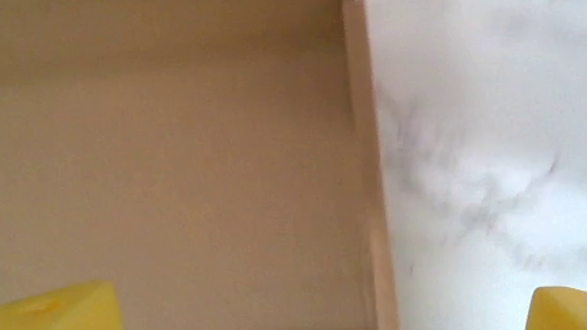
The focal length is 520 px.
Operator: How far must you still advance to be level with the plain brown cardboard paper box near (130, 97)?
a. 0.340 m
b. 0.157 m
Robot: b
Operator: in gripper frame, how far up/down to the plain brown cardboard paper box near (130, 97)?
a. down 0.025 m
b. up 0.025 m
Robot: a
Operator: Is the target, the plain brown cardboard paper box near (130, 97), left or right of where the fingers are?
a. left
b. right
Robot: a
